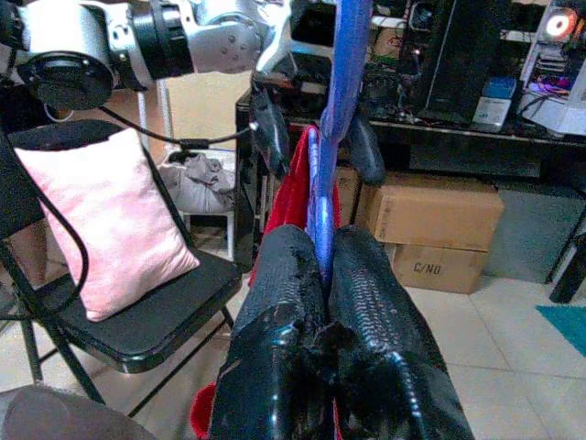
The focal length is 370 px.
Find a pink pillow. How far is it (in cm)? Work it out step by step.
Pixel: (101, 185)
Endpoints: (82, 147), (144, 293)
Span in pixels = sqrt((144 - 82)^2 + (293 - 147)^2) = 159 px
True span: about 35.0 cm
Depth = focal length * true span / span in pixels = 370 * 35.0 / 159 = 81.4 cm
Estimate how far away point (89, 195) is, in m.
0.78
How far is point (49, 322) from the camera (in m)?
0.76
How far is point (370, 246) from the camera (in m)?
0.08
